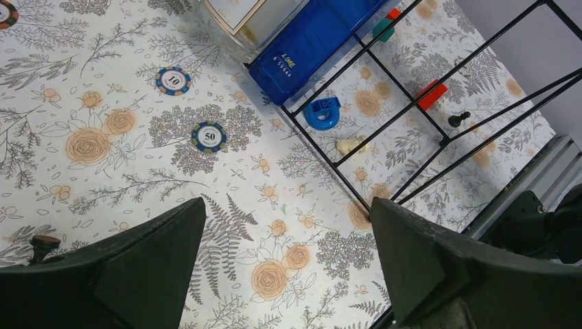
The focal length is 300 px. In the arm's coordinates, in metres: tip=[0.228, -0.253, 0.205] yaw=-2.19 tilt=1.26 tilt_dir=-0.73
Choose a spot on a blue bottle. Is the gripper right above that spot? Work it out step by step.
Blue bottle: at (311, 44)
Spot straight below the gripper: (231, 246)
Offset right in the image ~ 0.057 m
Offset up in the image ~ 0.206 m
Image right, in the arm's axes = (cos(yaw), sin(yaw)) = (cos(-2.19), sin(-2.19)) = (-0.580, -0.814)
Image up, in the arm's axes = (-sin(yaw), cos(yaw)) = (0.814, -0.580)
Move = offset right * image right + offset up * image up = 0.057 * (-0.580, -0.814) + 0.206 * (0.814, -0.580) = (0.135, -0.166) m
Target = tip + move = (0.228, -0.253) + (0.135, -0.166) = (0.363, -0.419) m
Length of the move = sqrt(0.135**2 + (-0.166)**2) = 0.214 m
Lined up (within 0.02 m)? 0.214 >= 0.02, so no
